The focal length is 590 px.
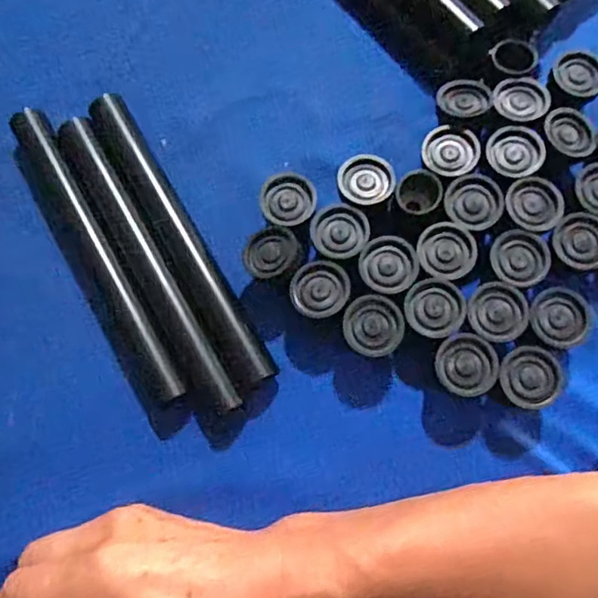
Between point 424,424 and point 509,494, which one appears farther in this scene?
point 424,424

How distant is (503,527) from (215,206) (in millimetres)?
259

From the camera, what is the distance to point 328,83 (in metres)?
0.424

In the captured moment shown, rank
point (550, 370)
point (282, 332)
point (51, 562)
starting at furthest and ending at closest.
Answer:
point (282, 332) > point (550, 370) > point (51, 562)

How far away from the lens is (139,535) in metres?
0.276

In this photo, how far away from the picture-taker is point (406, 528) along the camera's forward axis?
290 millimetres

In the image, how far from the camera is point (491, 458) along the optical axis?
1.151 ft

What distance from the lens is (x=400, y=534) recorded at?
11.35 inches

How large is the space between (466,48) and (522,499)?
0.925ft

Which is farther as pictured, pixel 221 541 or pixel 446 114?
pixel 446 114

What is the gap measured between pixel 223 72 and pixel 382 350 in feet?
0.785

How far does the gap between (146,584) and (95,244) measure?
0.206m

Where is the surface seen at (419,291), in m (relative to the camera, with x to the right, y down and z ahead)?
(0.072, -0.005, 0.348)

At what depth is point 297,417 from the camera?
365 millimetres

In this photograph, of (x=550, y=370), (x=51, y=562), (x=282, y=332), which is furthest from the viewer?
(x=282, y=332)

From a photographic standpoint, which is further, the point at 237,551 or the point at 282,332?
the point at 282,332

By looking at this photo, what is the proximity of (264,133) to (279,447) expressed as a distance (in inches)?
8.53

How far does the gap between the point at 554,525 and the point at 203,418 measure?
19.9 cm

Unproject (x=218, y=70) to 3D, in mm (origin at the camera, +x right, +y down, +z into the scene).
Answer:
(-59, -168, 431)

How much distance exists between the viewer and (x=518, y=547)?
11.04 inches

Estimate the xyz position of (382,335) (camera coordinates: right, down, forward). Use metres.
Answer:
(0.049, 0.021, 0.343)

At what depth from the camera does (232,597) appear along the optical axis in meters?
0.272

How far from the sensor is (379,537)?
0.946 feet
